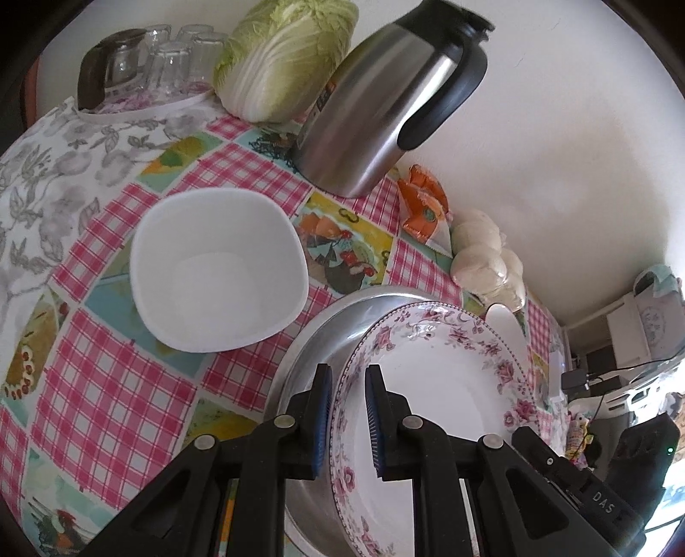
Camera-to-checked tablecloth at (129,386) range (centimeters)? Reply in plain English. Depth: 13.1 cm.
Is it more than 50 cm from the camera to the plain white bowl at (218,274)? no
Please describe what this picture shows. A black two-jawed gripper is positioned over a table with a patterned cloth, on which there are dishes, a metal jug, a cabbage, garlic and some drinking glasses.
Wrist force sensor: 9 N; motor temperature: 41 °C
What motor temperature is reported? 41 °C
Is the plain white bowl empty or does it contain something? The plain white bowl is empty.
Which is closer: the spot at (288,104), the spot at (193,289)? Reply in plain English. The spot at (193,289) is the nearer one.
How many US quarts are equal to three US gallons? Three US gallons are equal to 12 US quarts.
